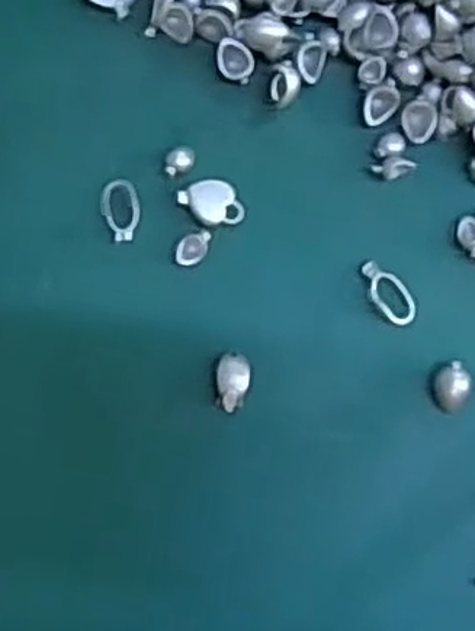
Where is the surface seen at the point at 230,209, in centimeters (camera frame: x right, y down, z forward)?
(-0.2, -3.0, 27.2)

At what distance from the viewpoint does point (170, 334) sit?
0.888ft

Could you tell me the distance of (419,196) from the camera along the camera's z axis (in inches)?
10.97

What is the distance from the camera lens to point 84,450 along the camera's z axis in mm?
267

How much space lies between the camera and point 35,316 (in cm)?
27.0

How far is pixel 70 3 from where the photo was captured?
0.902 ft

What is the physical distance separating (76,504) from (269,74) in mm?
133

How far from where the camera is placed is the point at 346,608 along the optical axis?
26.9 centimetres

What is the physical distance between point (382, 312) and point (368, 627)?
83 millimetres

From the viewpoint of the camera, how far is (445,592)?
270 mm

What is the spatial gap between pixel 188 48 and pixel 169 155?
35mm

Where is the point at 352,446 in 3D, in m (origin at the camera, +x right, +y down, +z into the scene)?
(0.031, 0.035, 0.274)

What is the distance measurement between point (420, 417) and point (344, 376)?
0.023 m

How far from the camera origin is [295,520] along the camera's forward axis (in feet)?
0.891

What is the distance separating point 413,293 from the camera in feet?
0.905

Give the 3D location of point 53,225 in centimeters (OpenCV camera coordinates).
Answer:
(-5.3, -2.6, 27.2)

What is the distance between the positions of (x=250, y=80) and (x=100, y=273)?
0.072 metres

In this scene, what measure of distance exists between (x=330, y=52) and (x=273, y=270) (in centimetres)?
6.7
